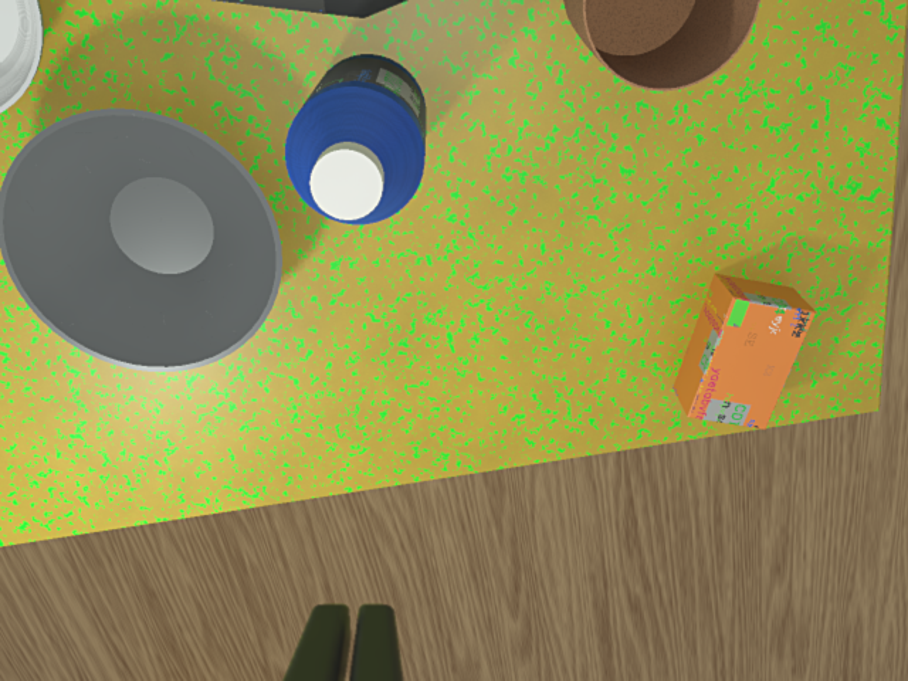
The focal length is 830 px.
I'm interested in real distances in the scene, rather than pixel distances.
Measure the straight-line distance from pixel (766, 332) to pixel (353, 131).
29cm
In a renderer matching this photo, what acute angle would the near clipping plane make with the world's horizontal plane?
27 deg
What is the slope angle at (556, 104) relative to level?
0 deg
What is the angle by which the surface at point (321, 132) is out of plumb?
34 deg
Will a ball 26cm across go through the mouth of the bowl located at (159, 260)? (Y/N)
N
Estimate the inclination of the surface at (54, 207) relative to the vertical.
49 deg
